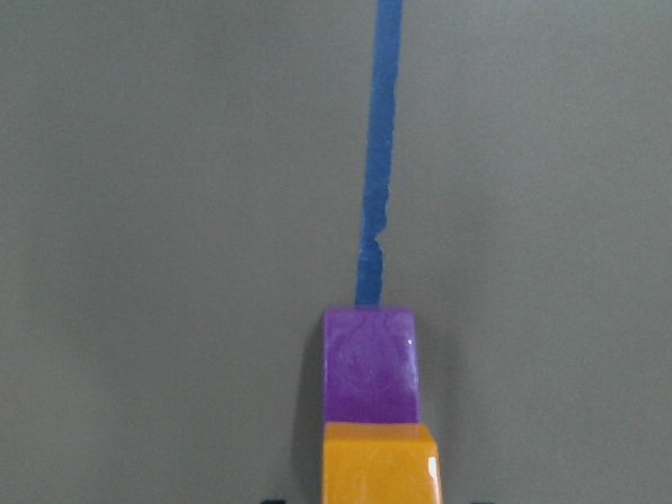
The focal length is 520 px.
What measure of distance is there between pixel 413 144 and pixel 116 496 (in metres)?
0.18

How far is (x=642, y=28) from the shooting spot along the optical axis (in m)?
0.20

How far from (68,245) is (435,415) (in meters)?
0.16

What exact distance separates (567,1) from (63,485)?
0.27m

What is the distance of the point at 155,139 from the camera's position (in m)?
0.20

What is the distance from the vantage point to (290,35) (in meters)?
0.20

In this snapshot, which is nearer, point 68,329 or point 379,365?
point 379,365

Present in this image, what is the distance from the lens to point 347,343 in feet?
0.56

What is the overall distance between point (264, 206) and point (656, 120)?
0.15 metres

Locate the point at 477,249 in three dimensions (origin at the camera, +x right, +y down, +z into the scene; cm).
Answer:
(5.4, -0.1, 19.9)

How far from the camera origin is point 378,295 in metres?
0.20

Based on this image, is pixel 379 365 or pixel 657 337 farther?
pixel 657 337

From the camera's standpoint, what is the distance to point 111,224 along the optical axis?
0.20m

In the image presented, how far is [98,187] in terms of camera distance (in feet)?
0.66

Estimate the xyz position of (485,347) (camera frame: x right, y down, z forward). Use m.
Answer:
(0.057, 0.037, 0.199)

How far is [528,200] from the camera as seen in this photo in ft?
0.65

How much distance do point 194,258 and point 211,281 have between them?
11 millimetres

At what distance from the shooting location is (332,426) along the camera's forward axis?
0.16 meters

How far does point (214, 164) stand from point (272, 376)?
0.09 m

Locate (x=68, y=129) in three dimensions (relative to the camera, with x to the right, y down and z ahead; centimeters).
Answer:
(-10.5, -4.8, 20.3)
